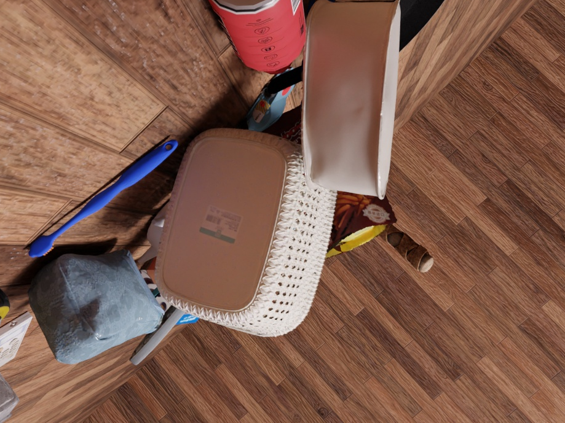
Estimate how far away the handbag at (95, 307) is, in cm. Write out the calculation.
Opposite edges: (38, 323), (143, 278)
Actual span ≈ 13.5 cm
Apparent span = √((143 - 38)² + (323 - 278)²) = 114 px
Focal length ≈ 560 px
Distance = focal length × actual span / apparent span = 560 × 13.5 / 114 = 66.3 cm
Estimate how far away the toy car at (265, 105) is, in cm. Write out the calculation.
Opposite edges: (293, 68), (249, 129)
Actual span ≈ 9.6 cm
Apparent span = √((293 - 249)² + (129 - 68)²) = 75 px
Distance = focal length × actual span / apparent span = 560 × 9.6 / 75 = 71.7 cm
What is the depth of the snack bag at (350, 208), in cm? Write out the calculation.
Opposite edges: (296, 107), (364, 244)
Actual span ≈ 19.9 cm
Apparent span = √((364 - 296)² + (244 - 107)²) = 153 px
Distance = focal length × actual span / apparent span = 560 × 19.9 / 153 = 72.8 cm
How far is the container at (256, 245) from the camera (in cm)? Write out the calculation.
Opposite edges: (267, 133), (219, 325)
Actual span ≈ 23.0 cm
Apparent span = √((267 - 219)² + (325 - 133)²) = 198 px
Distance = focal length × actual span / apparent span = 560 × 23.0 / 198 = 65.1 cm
